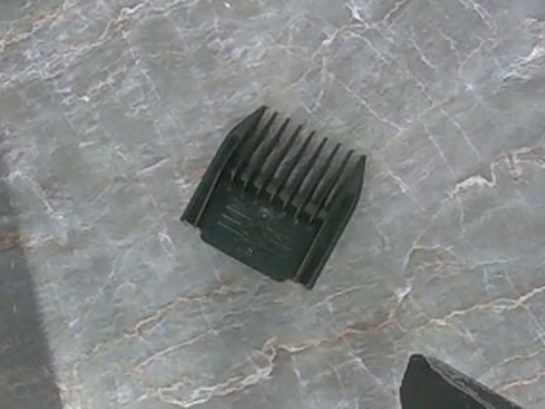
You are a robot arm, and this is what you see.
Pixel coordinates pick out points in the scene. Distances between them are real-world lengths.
how far away is point <354, 6> from point <352, 318>
Tell me briefly.
Straight-line distance, point <352, 318> to point <354, 6>: 107mm.

How far into the scene is point <31, 337>, counting from the camera? Use a full sentence.
Point <31, 337> is at a depth of 253mm.

Range to point <354, 6>? Use a full sentence.
The distance between the camera and point <354, 6> comes out to 268mm.

Point <41, 388> — depth? Use a full sentence.
Measured from the camera, point <41, 388> is 250mm away.

Find the depth of point <354, 86>. Use a full sentence.
Measured from the camera, point <354, 86> is 263mm away.

How far does the camera sit from point <159, 159>? Use a full sentence.
From where the picture was taken, point <159, 159> is about 262mm away.

